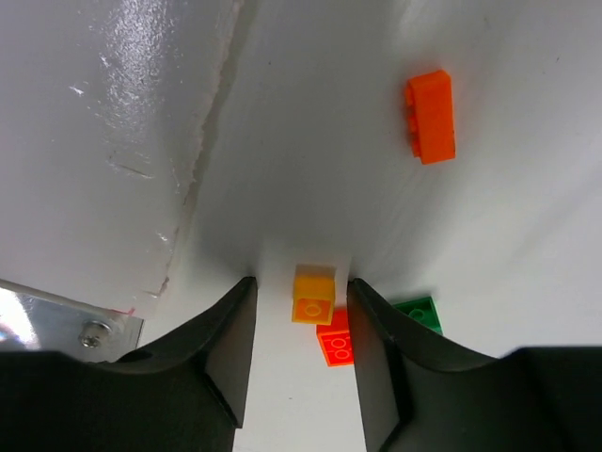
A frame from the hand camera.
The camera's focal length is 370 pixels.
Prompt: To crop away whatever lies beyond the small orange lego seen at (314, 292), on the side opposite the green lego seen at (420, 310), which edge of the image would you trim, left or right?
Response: left

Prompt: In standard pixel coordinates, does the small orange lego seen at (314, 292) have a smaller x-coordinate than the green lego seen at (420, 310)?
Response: yes

